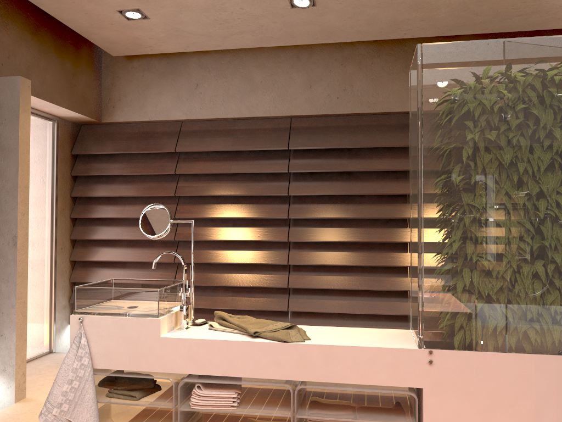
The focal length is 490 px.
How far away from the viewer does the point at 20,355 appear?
118 inches

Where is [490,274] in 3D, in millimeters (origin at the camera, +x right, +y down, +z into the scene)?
(802, 242, 1859)

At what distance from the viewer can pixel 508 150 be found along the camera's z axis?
73.2 inches

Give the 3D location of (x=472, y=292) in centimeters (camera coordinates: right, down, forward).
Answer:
(74, 31, 187)

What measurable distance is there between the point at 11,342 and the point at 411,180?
100 inches

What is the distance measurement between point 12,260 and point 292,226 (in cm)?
204

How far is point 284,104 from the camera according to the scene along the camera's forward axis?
409 centimetres

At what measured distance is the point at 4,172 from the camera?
300 centimetres

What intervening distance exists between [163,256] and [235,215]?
73 cm

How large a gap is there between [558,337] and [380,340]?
0.66 m

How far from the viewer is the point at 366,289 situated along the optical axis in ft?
12.7

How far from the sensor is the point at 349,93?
3999mm

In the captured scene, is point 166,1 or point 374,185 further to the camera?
point 374,185

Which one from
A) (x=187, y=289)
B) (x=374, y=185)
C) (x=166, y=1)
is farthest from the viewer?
(x=374, y=185)

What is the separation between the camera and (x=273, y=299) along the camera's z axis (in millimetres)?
4032

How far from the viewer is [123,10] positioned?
10.6 feet

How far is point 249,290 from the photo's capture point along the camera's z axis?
4106 mm

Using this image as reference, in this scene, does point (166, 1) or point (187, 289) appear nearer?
point (187, 289)

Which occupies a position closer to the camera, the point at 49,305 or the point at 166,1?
the point at 166,1

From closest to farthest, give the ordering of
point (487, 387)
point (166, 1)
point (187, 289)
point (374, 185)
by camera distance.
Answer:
point (487, 387), point (187, 289), point (166, 1), point (374, 185)

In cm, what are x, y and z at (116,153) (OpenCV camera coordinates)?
(-144, -51, 427)

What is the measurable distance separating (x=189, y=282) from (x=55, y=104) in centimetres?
176

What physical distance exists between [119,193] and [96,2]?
5.45 ft
